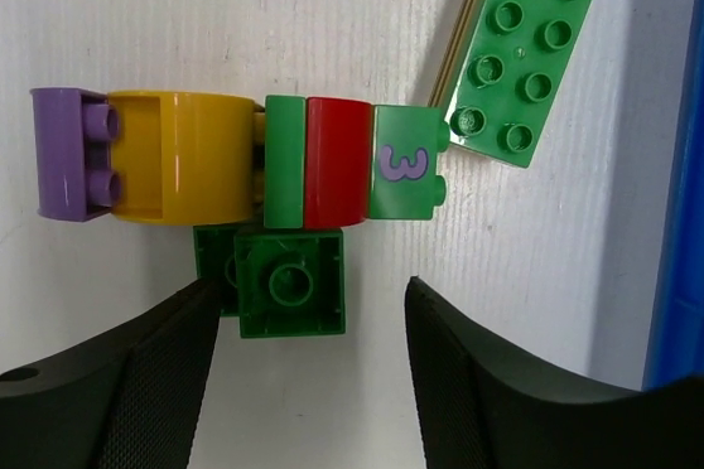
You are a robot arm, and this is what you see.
Sliding a ruler held flat across the picture from its top edge downward, which of the green lego at pixel (410, 134) or the green studded brick at pixel (525, 8) does the ruler reach first?
A) the green lego B) the green studded brick
B
Suppose the purple lego at pixel (76, 127) and the green studded brick at pixel (525, 8) switched positions. On which side of the purple lego at pixel (76, 127) would the green studded brick at pixel (525, 8) then be, right or left?
A) left B) right
A
Scanning the photo bottom row first and moving up, which gets encountered earlier, the green studded brick at pixel (525, 8) or the purple lego at pixel (76, 127)?
A) the green studded brick B) the purple lego
B
If a pointer landed on the green studded brick at pixel (525, 8) when it was meant for the purple lego at pixel (76, 127), which direction would correct it, left or right?
A) right B) left
B
